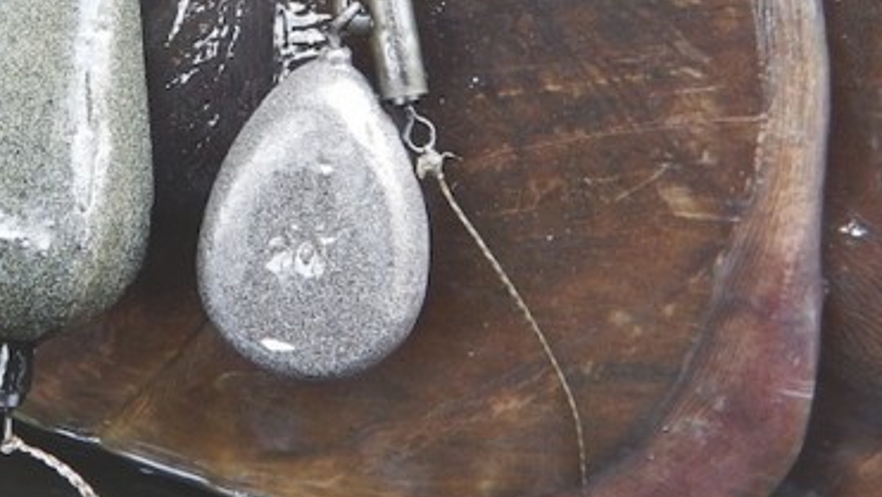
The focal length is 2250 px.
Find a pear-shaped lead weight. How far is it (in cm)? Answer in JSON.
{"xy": [41, 131], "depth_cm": 30.0}
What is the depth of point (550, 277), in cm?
31.6
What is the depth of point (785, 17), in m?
0.301
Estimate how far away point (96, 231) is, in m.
0.302
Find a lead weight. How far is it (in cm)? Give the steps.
Position in the image: (315, 229)
Endpoints: (307, 376), (326, 51)
Apparent size = √((326 - 307)² + (376 - 51)²) = 326 px
Actual size ≈ 4.3 cm
Depth = focal length × actual size / apparent size = 2250 × 4.3 / 326 = 29.7 cm
